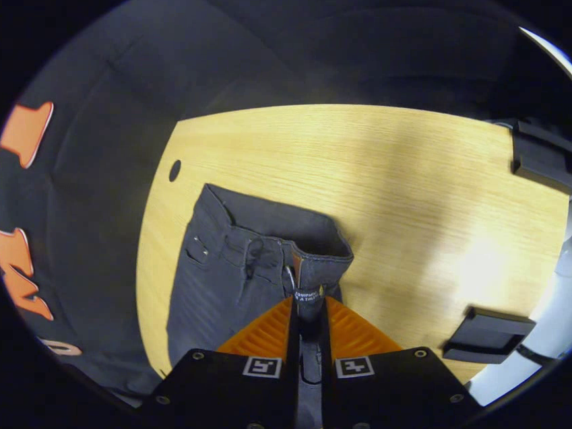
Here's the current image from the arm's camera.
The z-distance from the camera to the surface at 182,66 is 16.8 in.
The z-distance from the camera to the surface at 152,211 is 19.8 in.
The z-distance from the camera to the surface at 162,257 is 17.1 in.
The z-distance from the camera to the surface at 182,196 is 16.2 in.
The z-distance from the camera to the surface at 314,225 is 8.8 in.
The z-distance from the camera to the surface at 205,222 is 13.4 in.
